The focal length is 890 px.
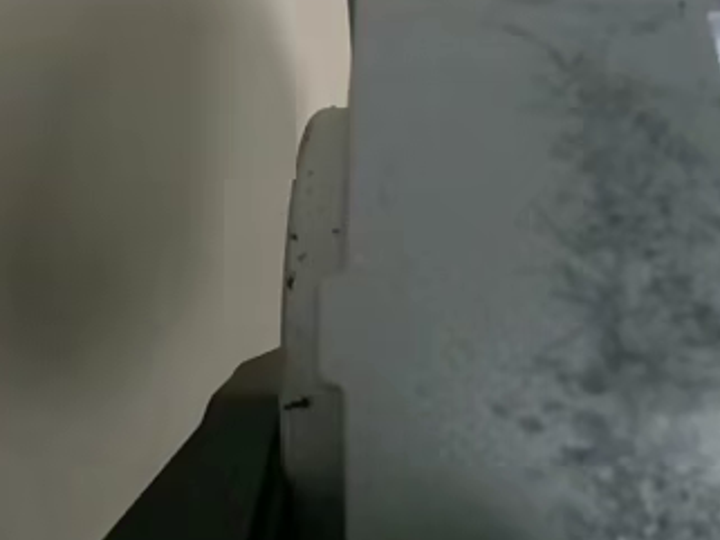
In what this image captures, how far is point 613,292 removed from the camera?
0.059m

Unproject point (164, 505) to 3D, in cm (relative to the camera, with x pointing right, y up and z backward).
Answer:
(-1.5, -1.8, -6.8)

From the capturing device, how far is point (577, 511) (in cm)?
5.6

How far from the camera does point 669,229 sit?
6.0 cm

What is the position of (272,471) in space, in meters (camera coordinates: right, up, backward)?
(-0.007, -0.016, -0.070)

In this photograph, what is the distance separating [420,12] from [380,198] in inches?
0.70

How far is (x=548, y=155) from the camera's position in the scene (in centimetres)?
6.3

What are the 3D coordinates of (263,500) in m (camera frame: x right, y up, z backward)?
(-0.007, -0.018, -0.068)

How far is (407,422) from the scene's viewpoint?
5.8 cm

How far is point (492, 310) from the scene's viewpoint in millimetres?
59

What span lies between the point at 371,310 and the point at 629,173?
21mm

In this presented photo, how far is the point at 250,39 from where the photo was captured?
0.165m

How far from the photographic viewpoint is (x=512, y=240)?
0.199ft

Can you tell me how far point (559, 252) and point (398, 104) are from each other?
17 mm

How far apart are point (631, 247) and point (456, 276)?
0.48 inches

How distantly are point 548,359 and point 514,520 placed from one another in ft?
0.035

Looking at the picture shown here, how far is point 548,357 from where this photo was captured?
2.29 inches
